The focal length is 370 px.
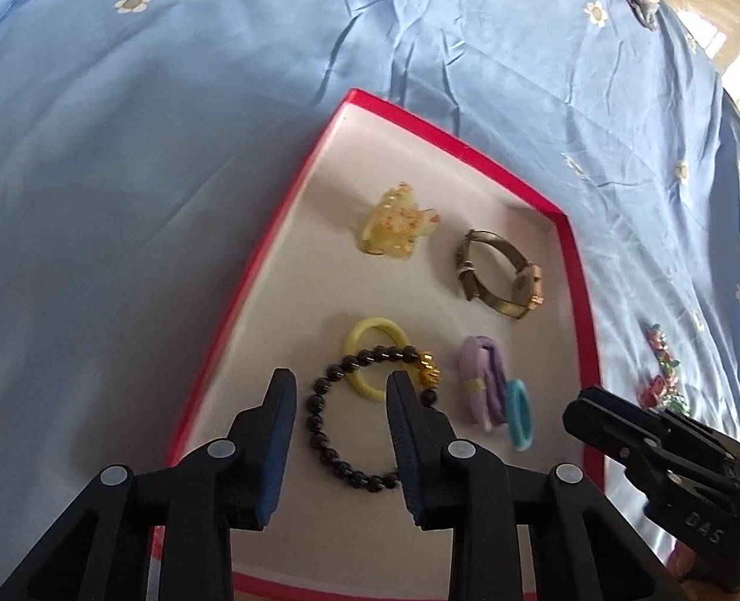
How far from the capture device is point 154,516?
0.194ft

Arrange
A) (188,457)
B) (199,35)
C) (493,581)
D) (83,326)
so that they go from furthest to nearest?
1. (199,35)
2. (83,326)
3. (188,457)
4. (493,581)

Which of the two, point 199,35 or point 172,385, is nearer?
point 172,385

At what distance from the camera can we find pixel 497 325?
21.3cm

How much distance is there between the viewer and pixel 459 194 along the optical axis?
0.858 ft

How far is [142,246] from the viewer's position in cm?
13.8

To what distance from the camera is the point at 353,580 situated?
115mm

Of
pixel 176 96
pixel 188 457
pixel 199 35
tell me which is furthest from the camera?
pixel 199 35

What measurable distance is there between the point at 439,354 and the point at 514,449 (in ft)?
0.226

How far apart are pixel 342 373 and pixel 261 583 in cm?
9.2

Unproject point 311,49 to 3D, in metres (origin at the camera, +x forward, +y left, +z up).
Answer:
(0.317, 0.057, 0.266)

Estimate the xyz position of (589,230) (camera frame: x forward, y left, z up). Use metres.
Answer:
(0.320, -0.226, 0.069)

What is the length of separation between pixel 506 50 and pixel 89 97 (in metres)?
0.482

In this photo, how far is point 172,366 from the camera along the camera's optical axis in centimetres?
12.3

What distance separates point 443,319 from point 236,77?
256 millimetres

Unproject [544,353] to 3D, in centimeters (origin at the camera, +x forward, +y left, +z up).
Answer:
(22.0, -11.6, -3.6)

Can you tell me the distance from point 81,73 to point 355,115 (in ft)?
0.790

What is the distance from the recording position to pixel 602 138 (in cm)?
43.7

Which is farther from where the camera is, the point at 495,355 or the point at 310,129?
the point at 310,129

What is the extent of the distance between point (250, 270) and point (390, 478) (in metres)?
0.102

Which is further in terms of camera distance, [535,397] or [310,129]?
[310,129]

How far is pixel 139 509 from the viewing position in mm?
58

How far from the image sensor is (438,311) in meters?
0.199
